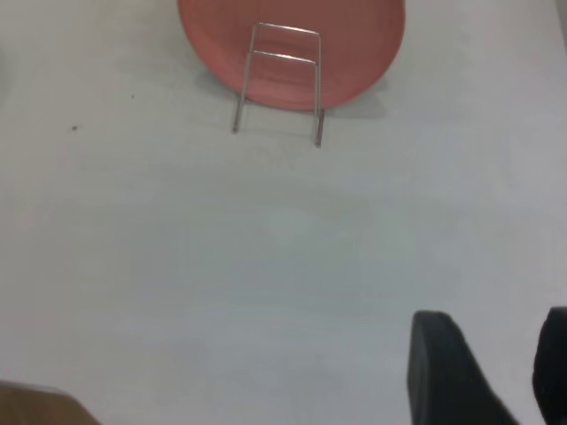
> Tell me how far into the scene the spot at [431, 126] sits, measured from the camera. (in cm) Write numbers in words.
fifty-six centimetres
> Tell me how far into the scene the spot at [413, 127] sits, measured from the camera. (in cm) Write numbers in words.
fifty-six centimetres
> Distance from camera to the spot at [416, 149]: does it exceed 100 centimetres? Reply YES or NO.
NO
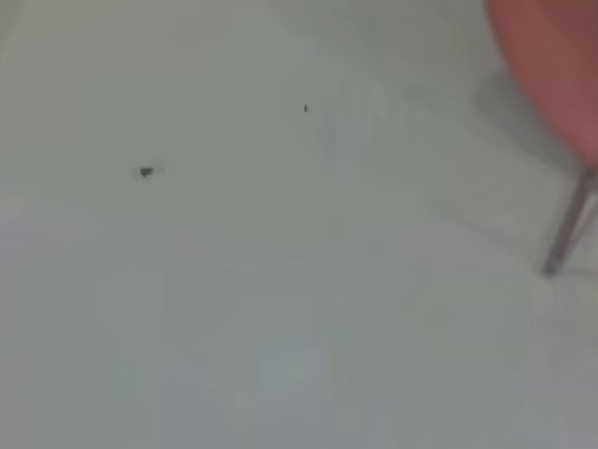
> Tell me how far into the scene the spot at [242, 390] sits, measured from the camera. (in cm) Write numbers in words.
forty-seven centimetres
> Tell me how far into the scene the spot at [417, 51] sits, measured from the camera. (in cm) Write numbers in words.
fifty-three centimetres
> Distance from camera to the spot at [489, 101]: does it exceed 40 centimetres? Reply YES or NO.
YES
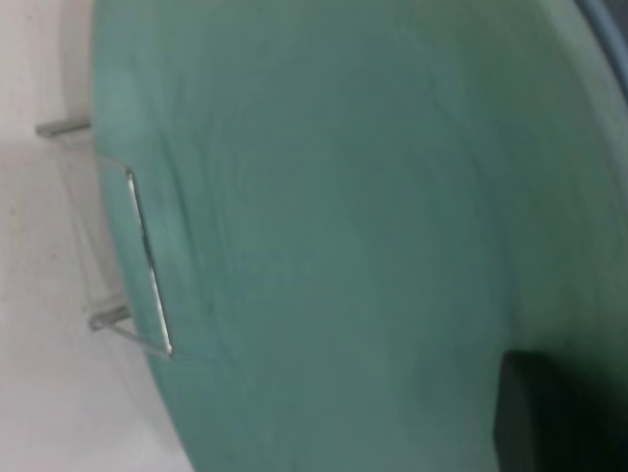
> Tell me how far into the scene the spot at [34, 51] sits, measured from the camera. (in cm) Write numbers in words.
twenty-seven centimetres
> Tell me how far into the scene the spot at [533, 354] sits, measured from the camera. (in cm) Write numbers in words.
twelve centimetres
> Distance from camera to the spot at [52, 148]: does it exceed 10 centimetres? Reply YES or NO.
YES
